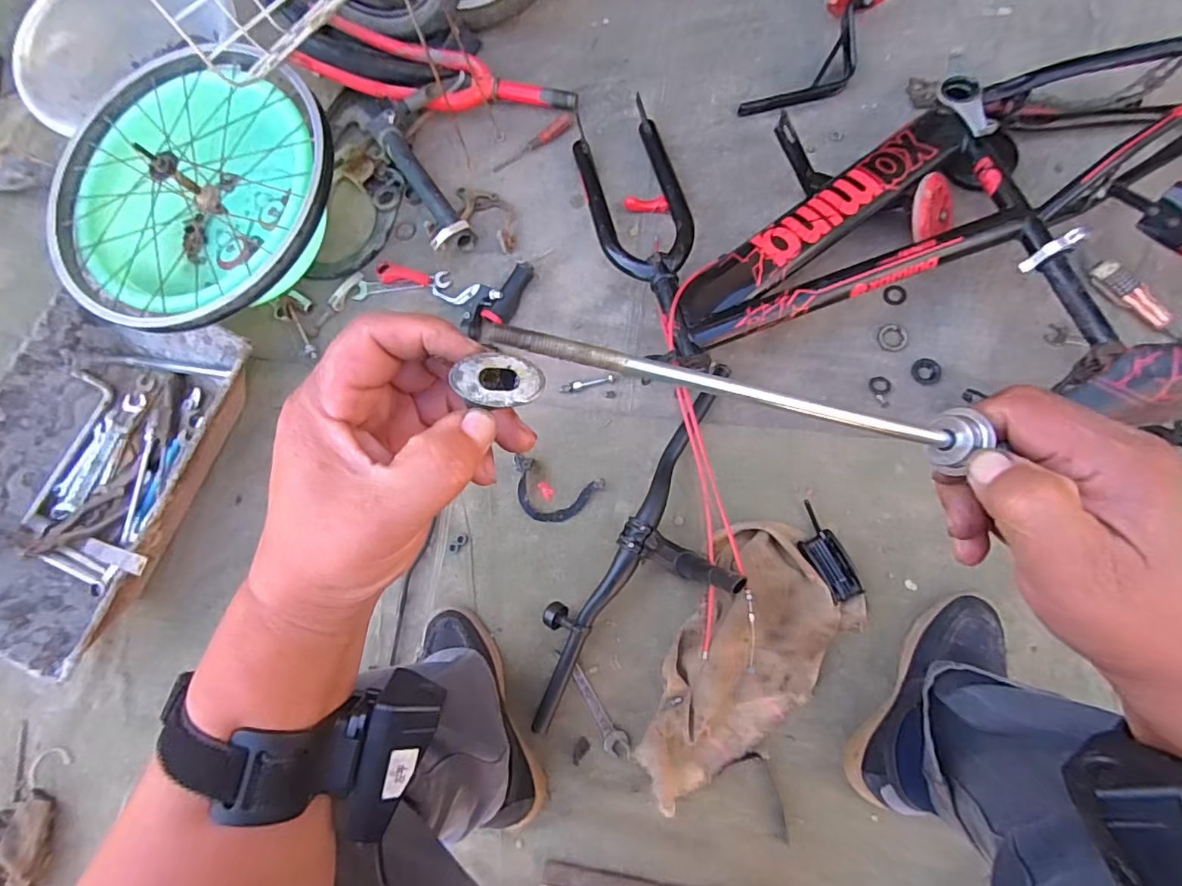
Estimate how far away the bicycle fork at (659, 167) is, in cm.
81.1
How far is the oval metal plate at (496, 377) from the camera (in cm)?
21.7
